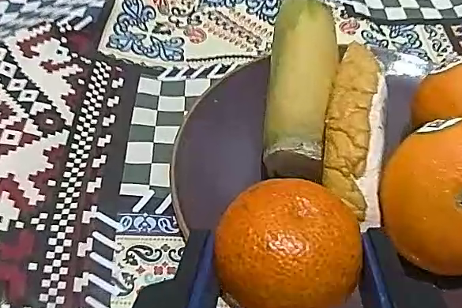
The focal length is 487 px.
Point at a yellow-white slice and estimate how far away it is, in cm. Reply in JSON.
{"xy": [354, 125], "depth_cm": 19.3}
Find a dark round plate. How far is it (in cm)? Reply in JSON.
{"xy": [211, 131], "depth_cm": 23.4}
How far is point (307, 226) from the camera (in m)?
0.10
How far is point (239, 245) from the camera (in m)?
0.10
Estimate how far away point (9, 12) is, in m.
0.33
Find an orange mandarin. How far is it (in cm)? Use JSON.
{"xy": [288, 250], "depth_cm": 10.1}
